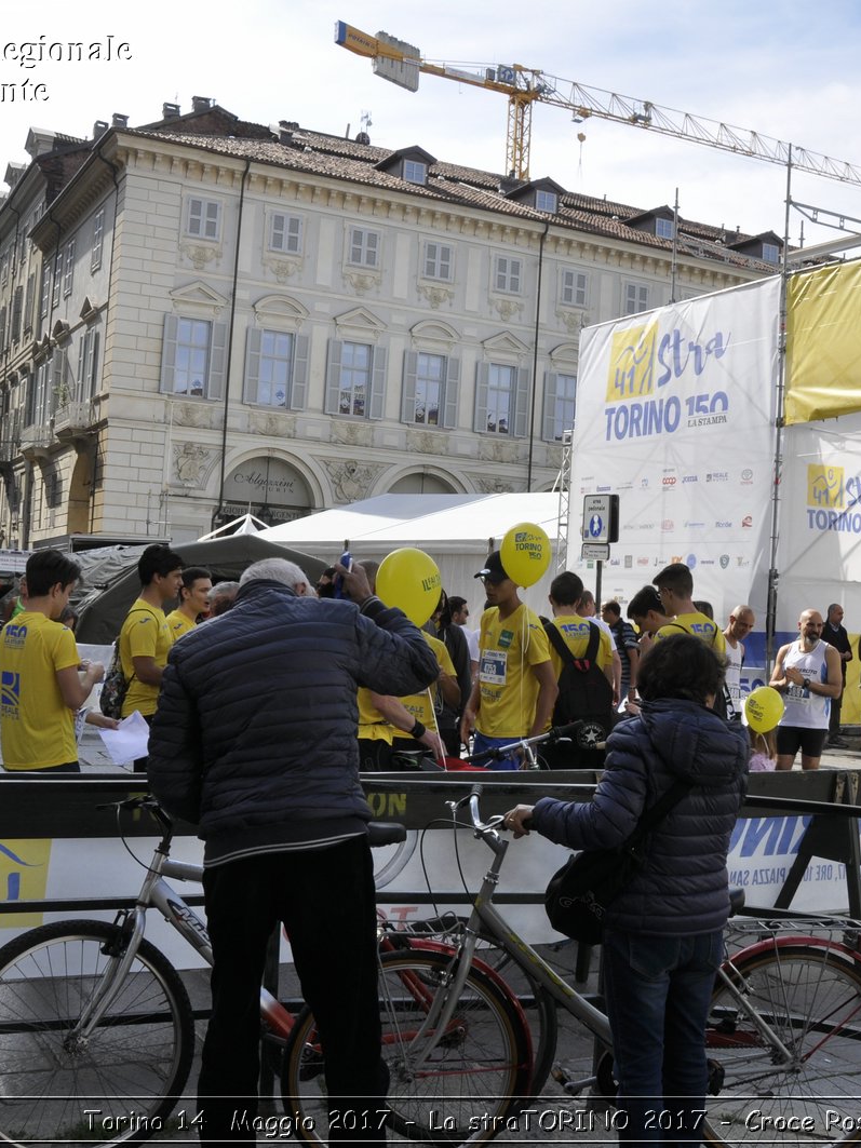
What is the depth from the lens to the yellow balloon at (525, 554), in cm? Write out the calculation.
Edge pixels: (526, 521), (526, 588)
Physical size across the view ~ 37.6 cm
Size in pixels = 588 - 521 = 67 px
Focal length ~ 1360 px
Depth = focal length * physical size / size in pixels = 1360 * 37.6 / 67 = 763.2 cm
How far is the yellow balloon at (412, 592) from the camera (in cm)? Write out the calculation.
Edge pixels: (380, 562), (438, 602)
Physical size across the view ~ 31.9 cm
Size in pixels = sqrt((438 - 380)**2 + (602 - 562)**2) = 70 px
Depth = focal length * physical size / size in pixels = 1360 * 31.9 / 70 = 619.8 cm
